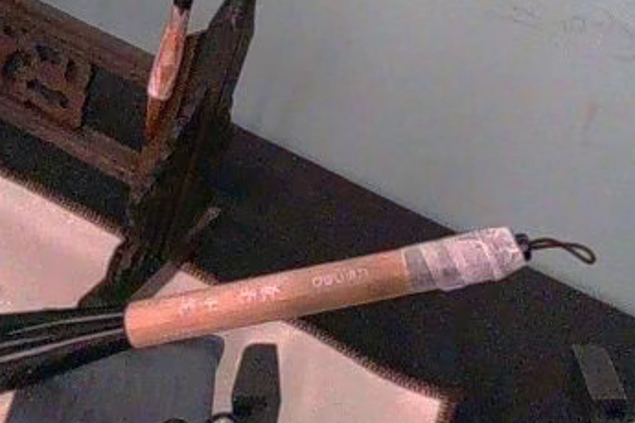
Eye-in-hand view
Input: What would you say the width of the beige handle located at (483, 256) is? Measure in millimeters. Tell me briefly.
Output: Measured across, the beige handle located at (483, 256) comes to 13 mm.
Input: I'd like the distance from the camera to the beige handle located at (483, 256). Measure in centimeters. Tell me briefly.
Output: The distance from the camera to the beige handle located at (483, 256) is 20.2 cm.
